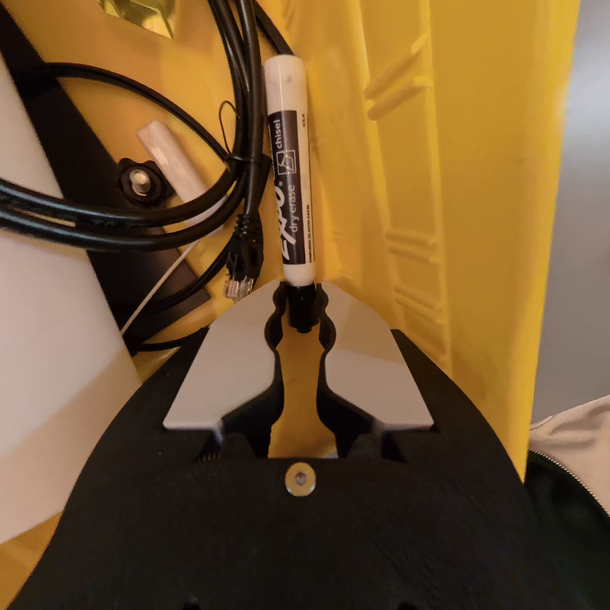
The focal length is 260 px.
camera to the point at <193, 392> distance pls
(in centimeters) Tell me briefly.
About 7.2cm.
How far does the point at <132, 270> lie from the point of view of this shot (centimeters)? Tell me briefly.
Depth: 12.3cm.
Does the camera see the point at <248, 383> at a greater distance than the point at <203, 222>?
no
What's the spatial distance between the point at <132, 270> and the point at <248, 383> (centimeters)? Tell me briefly.
Roughly 9.1cm.
What's the camera's distance to the point at <524, 606> (centimeters)? Tell me briefly.
Maybe 3.6cm.
what is distance of the point at <527, 195> to the camera
(in centimeters) Answer in a sentence.
It's about 5.3cm away.
Depth to the point at <172, 540>, please. (in centimeters) Answer in a sentence.
It's 4.3cm away.
